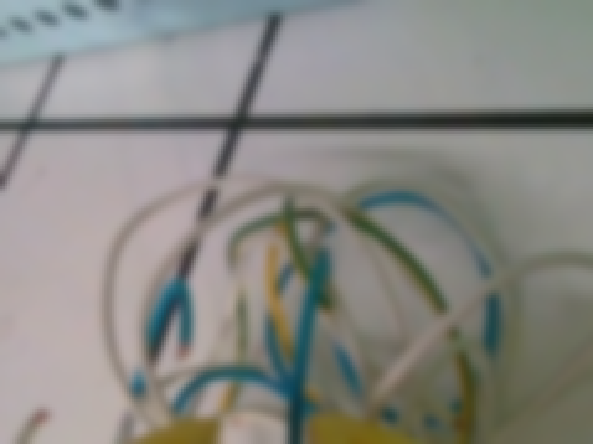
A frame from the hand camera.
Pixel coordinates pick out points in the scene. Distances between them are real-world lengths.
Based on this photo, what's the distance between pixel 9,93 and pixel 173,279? 14.4 cm.
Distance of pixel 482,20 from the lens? 15.7 cm.
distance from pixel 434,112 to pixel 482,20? 2.4 cm.
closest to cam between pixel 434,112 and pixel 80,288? Pixel 434,112.
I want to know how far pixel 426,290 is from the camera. 13.3 cm.
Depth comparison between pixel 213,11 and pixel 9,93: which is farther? Pixel 9,93.
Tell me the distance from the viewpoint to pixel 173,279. 16.2 cm.
